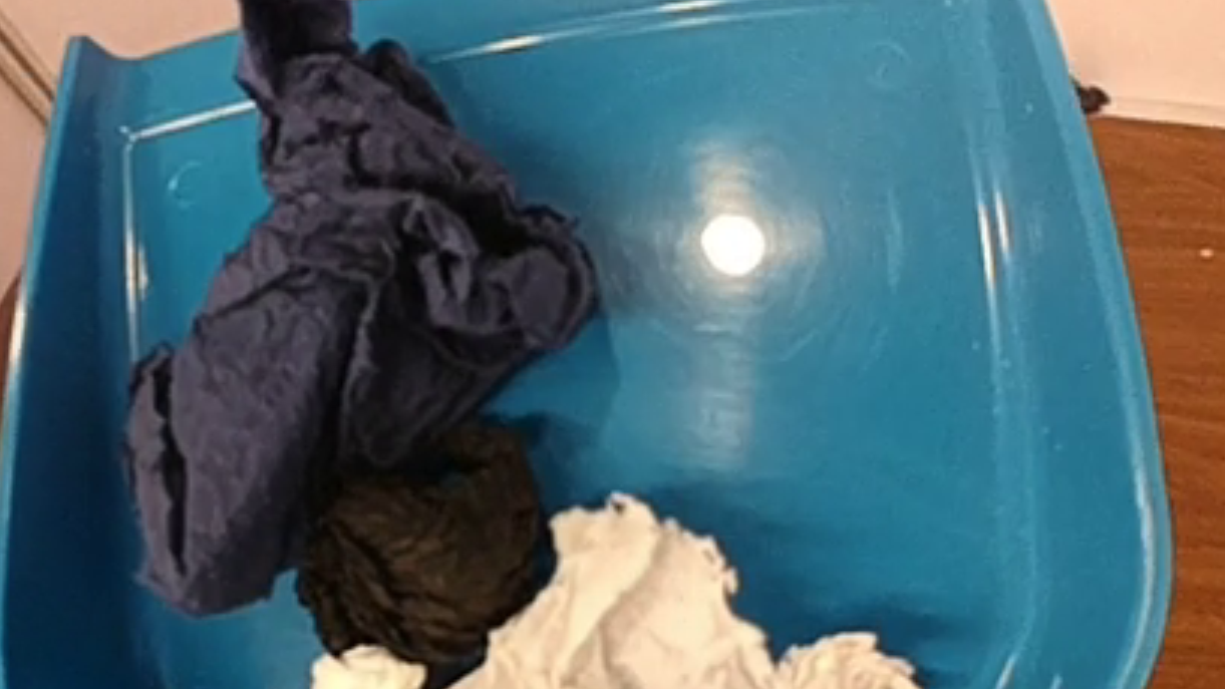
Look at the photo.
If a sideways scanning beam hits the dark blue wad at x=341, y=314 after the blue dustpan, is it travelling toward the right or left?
left
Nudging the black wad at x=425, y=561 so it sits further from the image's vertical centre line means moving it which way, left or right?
left
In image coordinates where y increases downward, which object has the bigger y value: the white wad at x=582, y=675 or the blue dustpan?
the white wad
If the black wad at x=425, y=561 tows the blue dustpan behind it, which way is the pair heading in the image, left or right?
left
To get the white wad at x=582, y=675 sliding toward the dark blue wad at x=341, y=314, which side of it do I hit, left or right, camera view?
right
